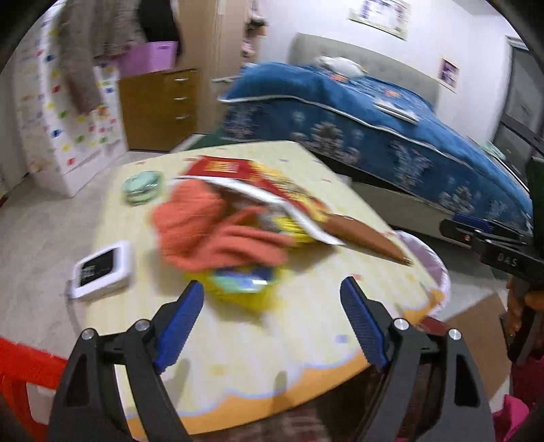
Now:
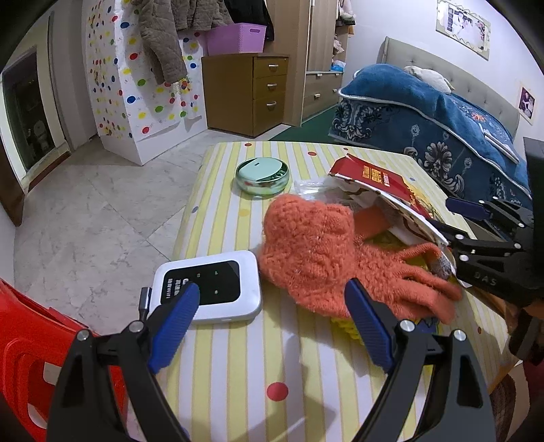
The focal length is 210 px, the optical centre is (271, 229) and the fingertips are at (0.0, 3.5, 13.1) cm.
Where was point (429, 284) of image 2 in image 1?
[248, 236]
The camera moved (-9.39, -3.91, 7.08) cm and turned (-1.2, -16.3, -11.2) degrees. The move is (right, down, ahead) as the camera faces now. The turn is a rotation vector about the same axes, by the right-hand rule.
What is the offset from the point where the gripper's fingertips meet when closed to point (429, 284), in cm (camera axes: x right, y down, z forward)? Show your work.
Match in image 1: (248, 236)
Lens distortion: too large to triangulate
Depth by eye ≈ 11.6 cm
Right of the camera ≈ 11.4 cm
Down from the camera ≈ 4.0 cm
Offset = (right, down, depth) − fingertips = (11.4, 4.0, 11.6) − (0.0, 3.5, 13.1) = (11.4, 0.5, -1.5) cm
Between the fingers? no
